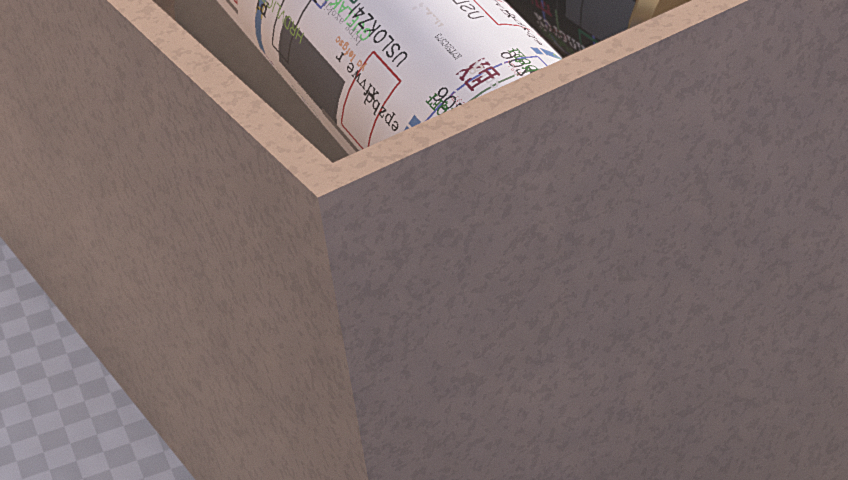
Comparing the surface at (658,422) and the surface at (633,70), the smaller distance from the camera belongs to the surface at (633,70).
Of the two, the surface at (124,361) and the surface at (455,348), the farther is the surface at (124,361).
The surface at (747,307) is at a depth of 46.5 centimetres.
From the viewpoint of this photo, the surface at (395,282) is 39.8 centimetres away.
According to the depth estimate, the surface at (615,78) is 40.4 centimetres from the camera.
